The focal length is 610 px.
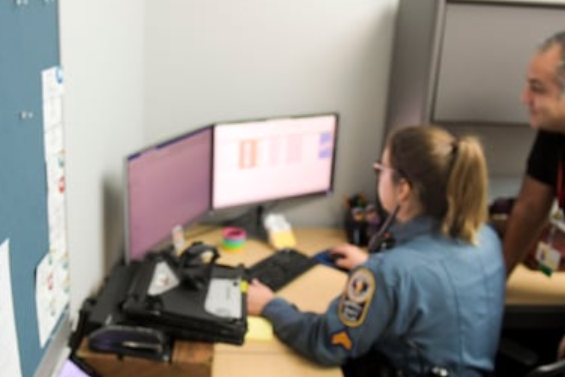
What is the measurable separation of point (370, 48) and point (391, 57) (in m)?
0.09

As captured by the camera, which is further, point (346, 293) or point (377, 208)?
point (377, 208)

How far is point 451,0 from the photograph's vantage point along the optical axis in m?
2.01

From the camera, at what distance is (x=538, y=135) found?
6.89 feet

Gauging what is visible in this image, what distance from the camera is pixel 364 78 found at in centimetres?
244

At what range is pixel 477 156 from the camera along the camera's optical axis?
1.53 m

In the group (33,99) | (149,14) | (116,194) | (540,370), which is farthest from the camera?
(149,14)

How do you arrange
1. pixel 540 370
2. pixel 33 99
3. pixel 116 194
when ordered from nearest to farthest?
pixel 33 99 → pixel 540 370 → pixel 116 194

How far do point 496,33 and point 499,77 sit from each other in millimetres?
147

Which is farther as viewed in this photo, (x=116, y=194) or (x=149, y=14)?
(x=149, y=14)

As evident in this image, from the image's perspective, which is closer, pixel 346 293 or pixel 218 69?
pixel 346 293

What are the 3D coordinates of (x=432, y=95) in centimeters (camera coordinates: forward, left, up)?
(210, -50, 31)

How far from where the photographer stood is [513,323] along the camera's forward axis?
2.12 metres

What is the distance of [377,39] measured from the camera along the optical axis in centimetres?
239

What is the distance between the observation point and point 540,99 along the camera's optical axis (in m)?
1.91

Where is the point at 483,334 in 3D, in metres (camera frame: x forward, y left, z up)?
(1.58, -0.50, -0.37)

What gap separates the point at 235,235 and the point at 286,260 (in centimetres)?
24

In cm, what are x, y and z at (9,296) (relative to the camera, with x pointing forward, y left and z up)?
(94, 43, -17)

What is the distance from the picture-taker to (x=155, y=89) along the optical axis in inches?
92.0

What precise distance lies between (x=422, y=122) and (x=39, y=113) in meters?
1.40

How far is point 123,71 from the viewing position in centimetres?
192

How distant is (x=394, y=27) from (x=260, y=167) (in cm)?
75

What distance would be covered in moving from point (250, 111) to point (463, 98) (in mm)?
796
